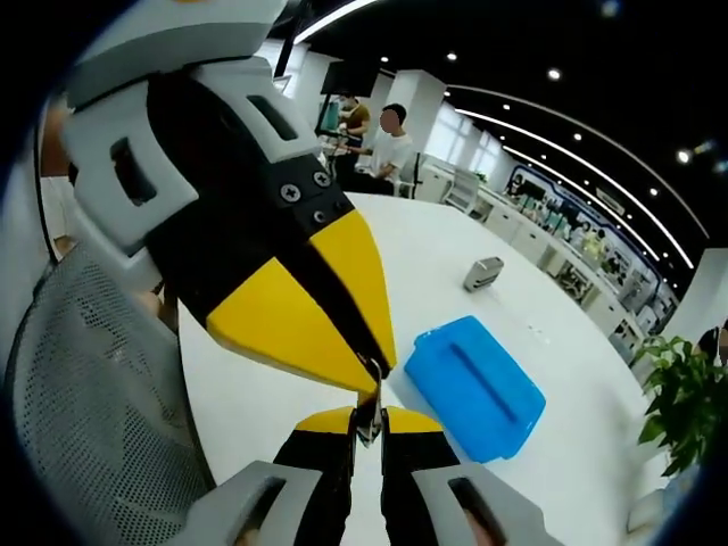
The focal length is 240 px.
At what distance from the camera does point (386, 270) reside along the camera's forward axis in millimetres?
439

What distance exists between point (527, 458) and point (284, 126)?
37.9 cm

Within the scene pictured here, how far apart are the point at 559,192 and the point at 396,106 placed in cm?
483.8

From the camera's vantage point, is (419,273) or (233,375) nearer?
(233,375)

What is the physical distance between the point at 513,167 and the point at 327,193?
699.9 centimetres

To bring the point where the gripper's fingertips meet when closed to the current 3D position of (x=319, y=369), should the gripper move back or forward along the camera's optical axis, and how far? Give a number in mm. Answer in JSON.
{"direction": "back", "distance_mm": 71}

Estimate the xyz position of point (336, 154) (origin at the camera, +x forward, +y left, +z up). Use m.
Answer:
(1.905, 0.279, 1.210)

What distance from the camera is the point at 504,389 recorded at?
10.29 inches

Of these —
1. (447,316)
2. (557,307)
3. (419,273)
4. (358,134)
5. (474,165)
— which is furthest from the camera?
(474,165)

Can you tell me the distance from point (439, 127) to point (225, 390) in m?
5.201

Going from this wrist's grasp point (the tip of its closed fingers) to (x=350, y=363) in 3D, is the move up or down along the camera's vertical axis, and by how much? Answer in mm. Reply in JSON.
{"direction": "up", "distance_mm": 42}

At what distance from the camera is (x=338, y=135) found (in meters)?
1.534

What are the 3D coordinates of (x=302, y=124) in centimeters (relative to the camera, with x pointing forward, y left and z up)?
(6.3, 2.1, 5.4)

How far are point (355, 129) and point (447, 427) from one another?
2366mm

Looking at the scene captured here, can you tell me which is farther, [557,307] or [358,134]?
[358,134]

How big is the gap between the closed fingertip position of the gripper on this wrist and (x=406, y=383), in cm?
14.7

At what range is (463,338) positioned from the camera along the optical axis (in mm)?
312

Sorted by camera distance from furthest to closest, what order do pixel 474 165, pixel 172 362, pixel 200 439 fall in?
pixel 474 165, pixel 172 362, pixel 200 439

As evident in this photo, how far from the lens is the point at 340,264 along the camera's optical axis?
63 millimetres

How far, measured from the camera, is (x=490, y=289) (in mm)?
514

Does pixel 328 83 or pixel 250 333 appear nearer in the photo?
pixel 250 333

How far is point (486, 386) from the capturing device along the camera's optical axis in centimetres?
27.6

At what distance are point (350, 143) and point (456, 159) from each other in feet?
11.675

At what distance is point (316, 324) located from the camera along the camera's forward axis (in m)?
0.055

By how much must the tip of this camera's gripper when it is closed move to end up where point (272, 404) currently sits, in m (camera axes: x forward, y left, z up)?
(0.069, 0.093, -0.047)

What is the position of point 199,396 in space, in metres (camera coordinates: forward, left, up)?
(0.170, 0.159, -0.102)

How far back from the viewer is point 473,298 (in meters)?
0.453
